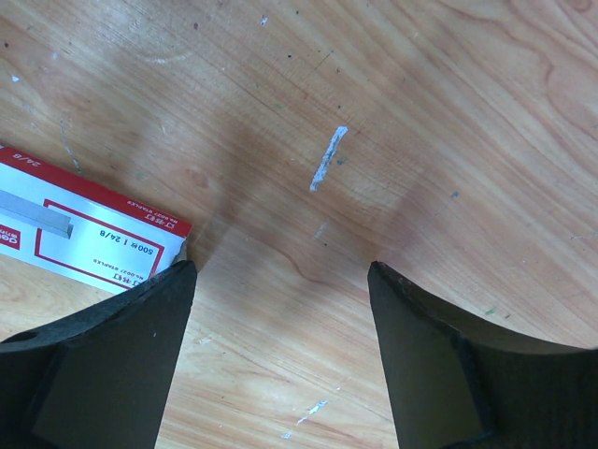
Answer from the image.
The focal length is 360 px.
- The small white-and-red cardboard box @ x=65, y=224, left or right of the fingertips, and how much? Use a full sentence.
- The left/right displacement of the small white-and-red cardboard box @ x=65, y=224 relative to the tool tip is 75 millimetres left.
